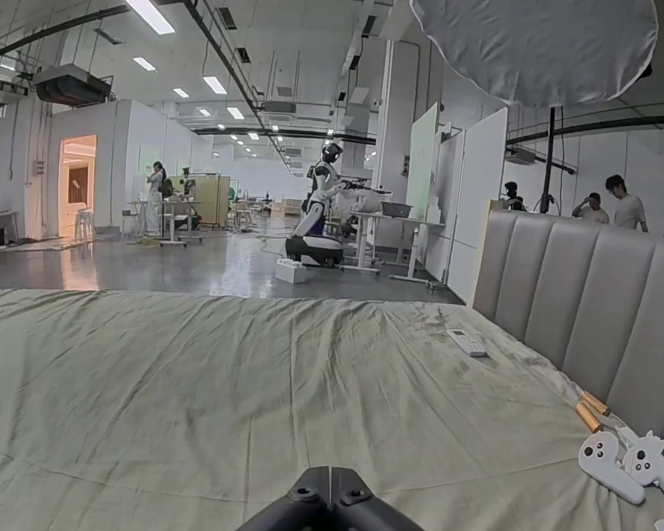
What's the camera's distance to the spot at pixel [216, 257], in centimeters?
445.7

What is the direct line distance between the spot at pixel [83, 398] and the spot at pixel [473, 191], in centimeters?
320.2

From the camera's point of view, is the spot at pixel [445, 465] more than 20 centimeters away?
yes

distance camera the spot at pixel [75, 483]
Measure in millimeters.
245

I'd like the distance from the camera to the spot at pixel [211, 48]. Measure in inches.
231.0

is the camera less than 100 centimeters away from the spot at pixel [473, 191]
no

